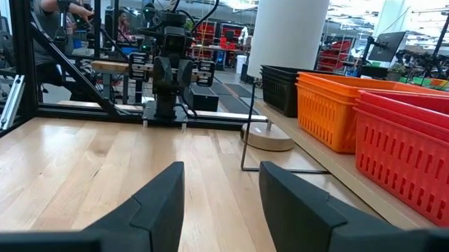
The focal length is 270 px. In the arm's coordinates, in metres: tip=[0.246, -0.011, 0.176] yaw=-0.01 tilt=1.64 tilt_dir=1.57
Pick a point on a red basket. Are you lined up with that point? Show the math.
Red basket: pixel (409, 161)
Going straight down, the gripper lands: below the image
Gap right in the image ~ 0.143 m
Gap up in the image ~ 0.077 m
Image right, in the arm's axes = (cos(yaw), sin(yaw)) = (cos(-0.01), sin(-0.01)) = (1.000, -0.010)
Image up, in the arm's axes = (-sin(yaw), cos(yaw)) = (0.010, 1.000)
Move = gap right * image right + gap up * image up = 0.143 * (1.000, -0.010) + 0.077 * (0.010, 1.000) = (0.144, 0.076) m
Goal = tip + move = (0.246, -0.011) + (0.144, 0.076) = (0.390, 0.065) m
Length of the move = sqrt(0.144**2 + 0.076**2) = 0.163 m
Lined up (within 0.02 m)? 0.163 >= 0.02, so no
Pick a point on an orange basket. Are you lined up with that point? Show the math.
Orange basket: pixel (329, 93)
Going straight down, the gripper lands: below the image
Gap right in the image ~ 0.129 m
Gap up in the image ~ 0.189 m
Image right, in the arm's axes = (cos(yaw), sin(yaw)) = (cos(-0.01), sin(-0.01)) = (1.000, -0.010)
Image up, in the arm's axes = (-sin(yaw), cos(yaw)) = (0.010, 1.000)
Move = gap right * image right + gap up * image up = 0.129 * (1.000, -0.010) + 0.189 * (0.010, 1.000) = (0.131, 0.188) m
Goal = tip + move = (0.246, -0.011) + (0.131, 0.188) = (0.377, 0.177) m
Length of the move = sqrt(0.131**2 + 0.188**2) = 0.229 m
Lined up (within 0.02 m)? 0.229 >= 0.02, so no
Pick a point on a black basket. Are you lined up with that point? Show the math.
Black basket: pixel (279, 77)
Going straight down, the gripper lands: below the image
Gap right in the image ~ 0.116 m
Gap up in the image ~ 0.335 m
Image right, in the arm's axes = (cos(yaw), sin(yaw)) = (cos(-0.01), sin(-0.01)) = (1.000, -0.010)
Image up, in the arm's axes = (-sin(yaw), cos(yaw)) = (0.010, 1.000)
Move = gap right * image right + gap up * image up = 0.116 * (1.000, -0.010) + 0.335 * (0.010, 1.000) = (0.119, 0.334) m
Goal = tip + move = (0.246, -0.011) + (0.119, 0.334) = (0.365, 0.323) m
Length of the move = sqrt(0.119**2 + 0.334**2) = 0.355 m
Lined up (within 0.02 m)? 0.355 >= 0.02, so no
